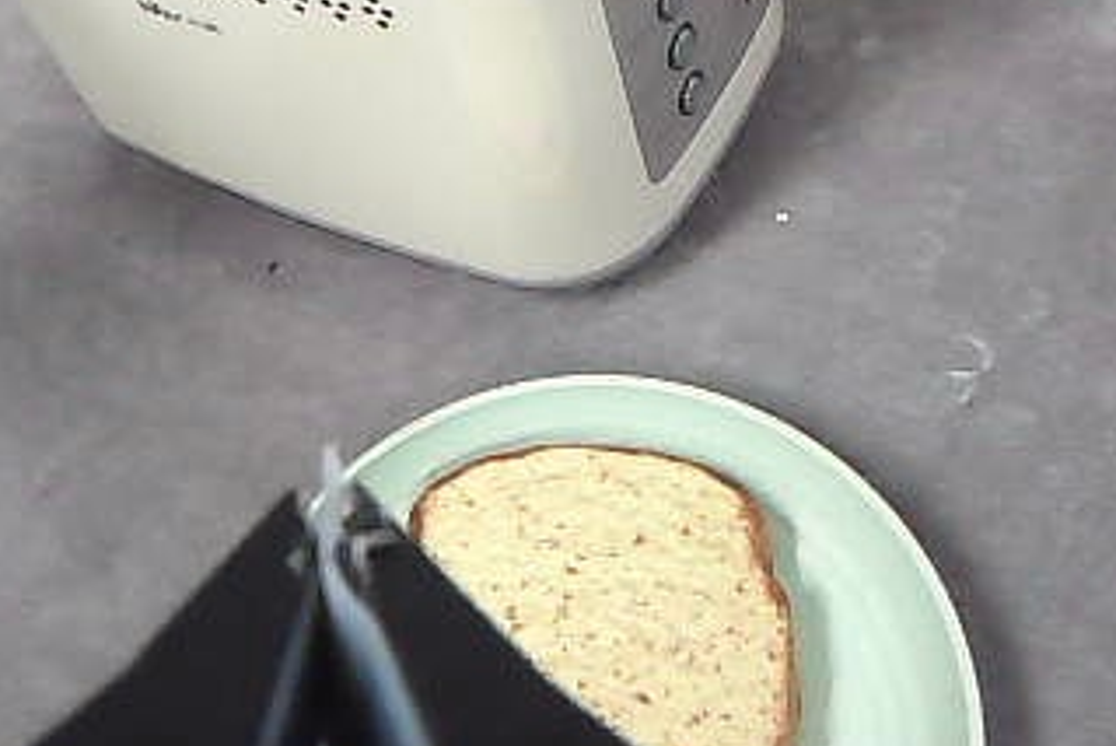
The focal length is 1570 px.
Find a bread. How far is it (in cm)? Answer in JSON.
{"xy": [617, 562], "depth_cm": 43.7}
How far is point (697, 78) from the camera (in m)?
0.475
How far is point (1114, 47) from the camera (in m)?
0.510
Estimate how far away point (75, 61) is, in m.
0.563
